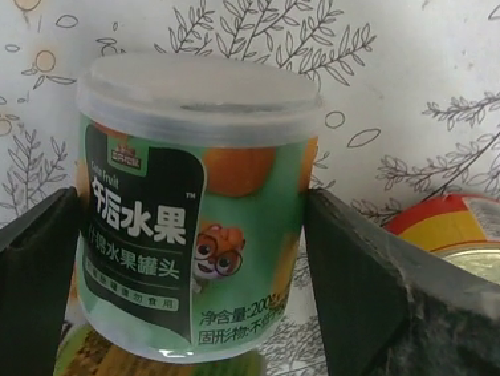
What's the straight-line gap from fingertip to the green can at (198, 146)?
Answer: 3.6 centimeters
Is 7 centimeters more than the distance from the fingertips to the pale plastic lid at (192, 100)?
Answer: Yes
